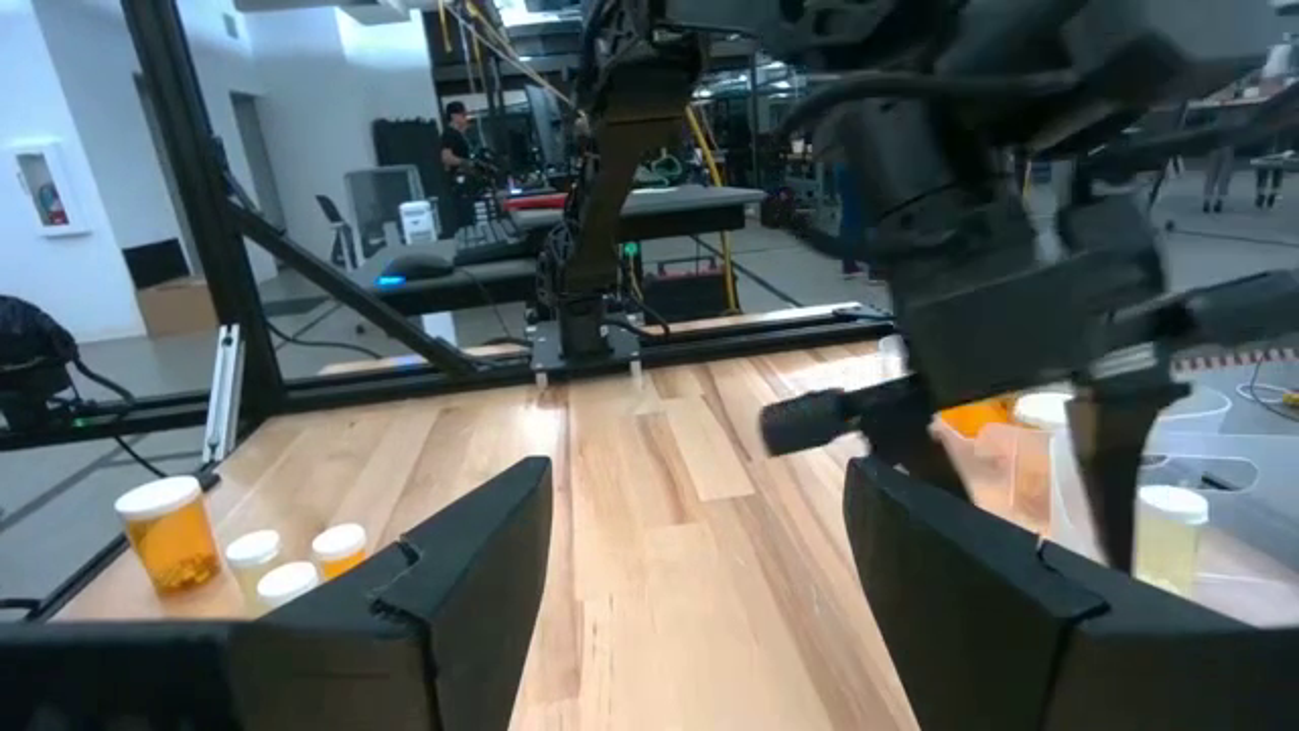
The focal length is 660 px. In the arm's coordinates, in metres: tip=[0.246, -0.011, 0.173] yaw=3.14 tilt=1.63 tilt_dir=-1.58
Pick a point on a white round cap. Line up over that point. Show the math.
White round cap: pixel (169, 494)
Going straight down, the gripper lands: below the picture
Gap right in the picture ≈ -0.327 m
Gap up in the picture ≈ 0.274 m
Picture right, in the arm's axes = (cos(yaw), sin(yaw)) = (cos(3.14), sin(3.14)) = (-1.000, 0.002)
Picture up, in the arm's axes = (-sin(yaw), cos(yaw)) = (-0.002, -1.000)
Move = gap right × picture right + gap up × picture up = -0.327 × (-1.000, 0.002) + 0.274 × (-0.002, -1.000) = (0.326, -0.275) m
Target = tip + move = (0.246, -0.011) + (0.326, -0.275) = (0.572, -0.286) m
Distance to move = √(0.326² + (-0.275)²) = 0.426 m
Lined up already (within 0.02 m)? 0.426 ≥ 0.02, so no
